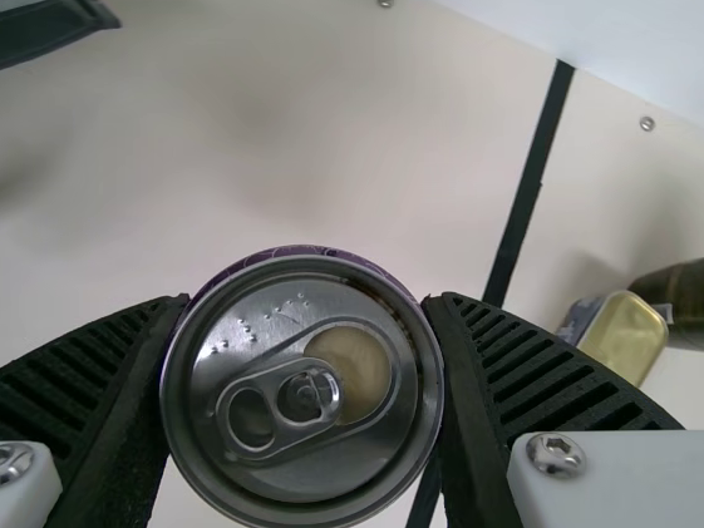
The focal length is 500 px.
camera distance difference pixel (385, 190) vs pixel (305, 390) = 0.302 meters.
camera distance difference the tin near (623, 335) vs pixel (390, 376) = 0.263 meters.
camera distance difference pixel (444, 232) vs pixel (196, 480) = 0.307 meters.
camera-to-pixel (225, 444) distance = 0.093 meters.
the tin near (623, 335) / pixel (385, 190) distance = 0.207 meters.
